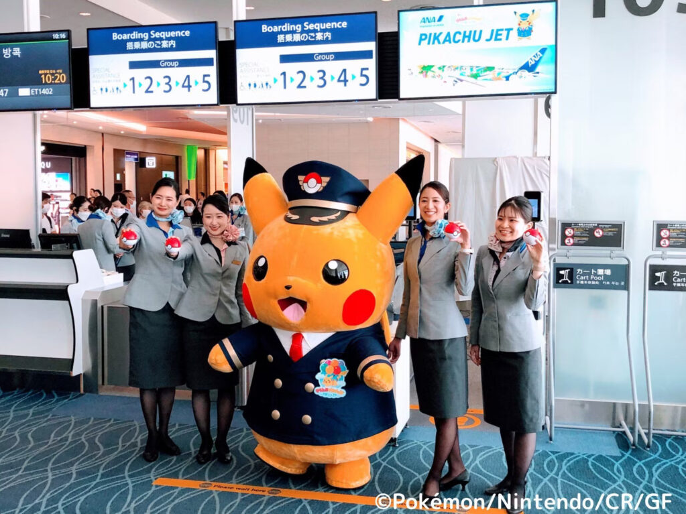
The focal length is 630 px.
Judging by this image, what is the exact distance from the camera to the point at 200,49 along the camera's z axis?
4886 mm

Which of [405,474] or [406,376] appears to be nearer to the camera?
[405,474]

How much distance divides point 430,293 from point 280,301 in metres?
0.78

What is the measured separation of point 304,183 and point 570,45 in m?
2.40

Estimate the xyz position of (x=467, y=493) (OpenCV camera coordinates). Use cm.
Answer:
(68, 128, 343)

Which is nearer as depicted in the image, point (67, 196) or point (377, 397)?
point (377, 397)

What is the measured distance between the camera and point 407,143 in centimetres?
1814

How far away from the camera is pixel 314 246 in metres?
3.18

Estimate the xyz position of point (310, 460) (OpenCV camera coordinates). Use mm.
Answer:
(-175, 1087, 3367)

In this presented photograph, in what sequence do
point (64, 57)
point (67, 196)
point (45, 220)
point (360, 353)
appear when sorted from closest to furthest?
point (360, 353)
point (64, 57)
point (45, 220)
point (67, 196)

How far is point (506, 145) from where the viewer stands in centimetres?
897

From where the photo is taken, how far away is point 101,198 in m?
8.47

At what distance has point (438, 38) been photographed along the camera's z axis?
14.7 feet

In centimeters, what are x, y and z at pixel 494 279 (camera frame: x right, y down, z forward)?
(76, 11, 317)

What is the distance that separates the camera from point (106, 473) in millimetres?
3663

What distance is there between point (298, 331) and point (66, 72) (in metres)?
3.35

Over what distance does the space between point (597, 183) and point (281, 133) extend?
502 inches

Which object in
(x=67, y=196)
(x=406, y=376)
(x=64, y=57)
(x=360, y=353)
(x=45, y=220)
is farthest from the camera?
(x=67, y=196)

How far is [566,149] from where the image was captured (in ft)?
14.9

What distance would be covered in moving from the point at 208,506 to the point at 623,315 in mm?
3134

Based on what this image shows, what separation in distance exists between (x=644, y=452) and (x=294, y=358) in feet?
8.02

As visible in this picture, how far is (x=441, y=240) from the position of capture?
10.8 ft
